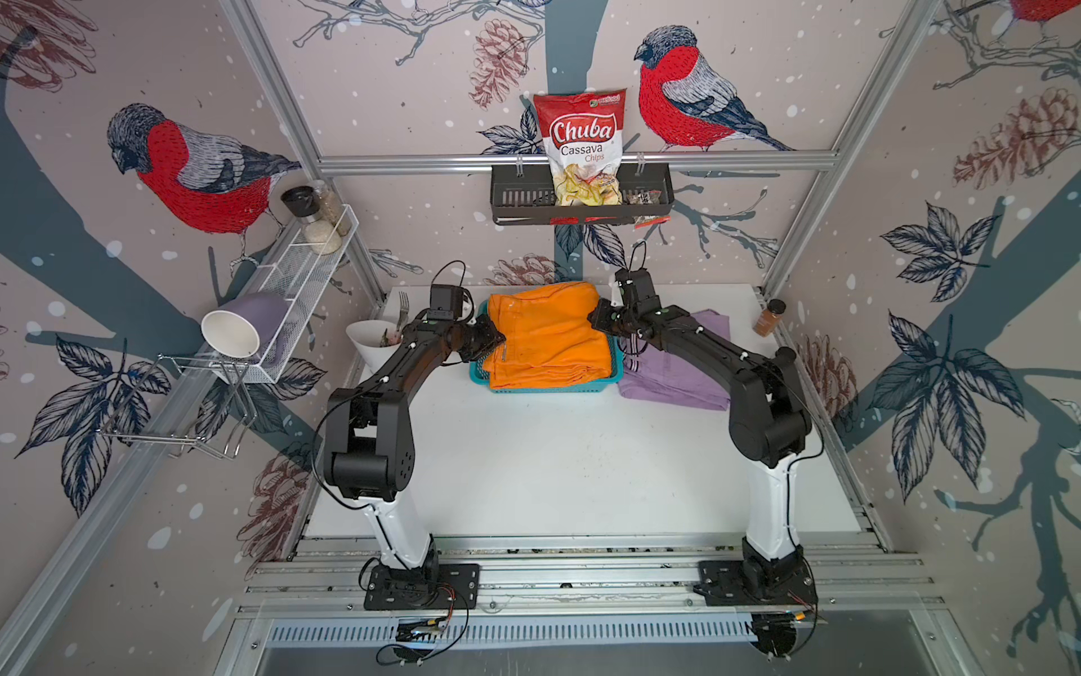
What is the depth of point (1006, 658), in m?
0.629
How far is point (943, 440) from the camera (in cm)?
72.4
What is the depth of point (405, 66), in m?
0.823
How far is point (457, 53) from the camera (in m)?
0.809
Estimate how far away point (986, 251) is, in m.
0.641
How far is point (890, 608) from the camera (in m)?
0.730
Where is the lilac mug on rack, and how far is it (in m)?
(245, 326), 0.617 m
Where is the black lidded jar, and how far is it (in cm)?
(302, 201), 79.4 cm
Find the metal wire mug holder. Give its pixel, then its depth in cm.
(187, 403), 59.2 cm
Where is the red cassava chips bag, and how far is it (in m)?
(581, 130), 0.815 m
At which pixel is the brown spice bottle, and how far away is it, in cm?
(765, 325), 109.3 cm
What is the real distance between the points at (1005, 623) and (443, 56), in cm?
136.0
